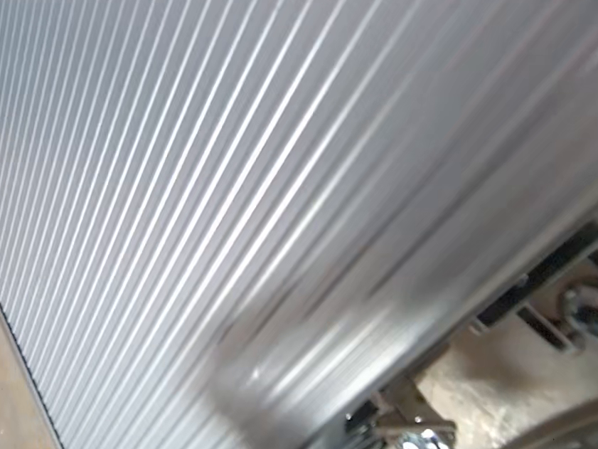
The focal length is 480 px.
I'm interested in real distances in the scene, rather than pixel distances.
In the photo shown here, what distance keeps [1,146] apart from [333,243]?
13.5cm

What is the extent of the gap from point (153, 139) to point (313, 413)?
0.063 metres

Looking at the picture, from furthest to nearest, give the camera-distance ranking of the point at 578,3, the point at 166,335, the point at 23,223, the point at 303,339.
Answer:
1. the point at 23,223
2. the point at 166,335
3. the point at 303,339
4. the point at 578,3

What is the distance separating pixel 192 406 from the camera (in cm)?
11.0

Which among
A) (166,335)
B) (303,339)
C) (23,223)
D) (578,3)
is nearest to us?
(578,3)

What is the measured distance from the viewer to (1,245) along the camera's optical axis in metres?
0.163

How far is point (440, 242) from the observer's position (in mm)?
75

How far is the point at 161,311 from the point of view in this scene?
112mm

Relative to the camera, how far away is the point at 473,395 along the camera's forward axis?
13.7 cm

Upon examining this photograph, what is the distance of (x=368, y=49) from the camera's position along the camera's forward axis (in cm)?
7.6

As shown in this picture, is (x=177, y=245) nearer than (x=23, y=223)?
Yes

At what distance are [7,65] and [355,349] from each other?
0.139 metres

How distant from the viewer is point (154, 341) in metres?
0.115

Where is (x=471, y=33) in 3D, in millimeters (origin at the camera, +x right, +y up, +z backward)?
(21, 23, -69)

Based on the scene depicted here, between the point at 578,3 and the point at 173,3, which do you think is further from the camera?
the point at 173,3

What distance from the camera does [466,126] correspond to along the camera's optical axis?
7.1 centimetres

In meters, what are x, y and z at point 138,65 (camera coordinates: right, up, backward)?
(-0.037, 0.034, -0.105)

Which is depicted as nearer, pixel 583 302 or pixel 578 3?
pixel 578 3

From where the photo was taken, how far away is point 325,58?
0.262 feet

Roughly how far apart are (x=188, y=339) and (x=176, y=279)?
0.013 m

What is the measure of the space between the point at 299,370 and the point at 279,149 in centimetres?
3.8

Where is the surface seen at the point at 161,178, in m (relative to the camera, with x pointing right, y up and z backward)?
(-0.032, 0.010, -0.106)

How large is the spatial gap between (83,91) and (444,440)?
118 mm
